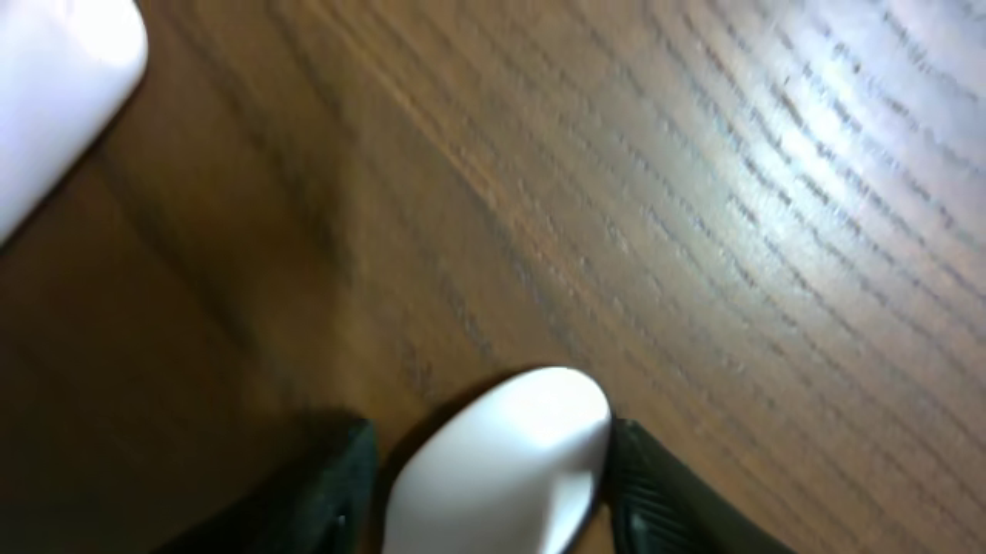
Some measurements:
### If I wanted my jaws lined up with the rounded white spoon bowl @ column 509, row 431, how far would I slide sideways, in mm?
right: 4

### What's the distance from my viewpoint to the rounded white spoon bowl @ column 509, row 431, in mm? Digits only.
92

### Hand frame: the rounded white spoon bowl @ column 509, row 431's up/down offset from the tool axis, in mm?
up: 6

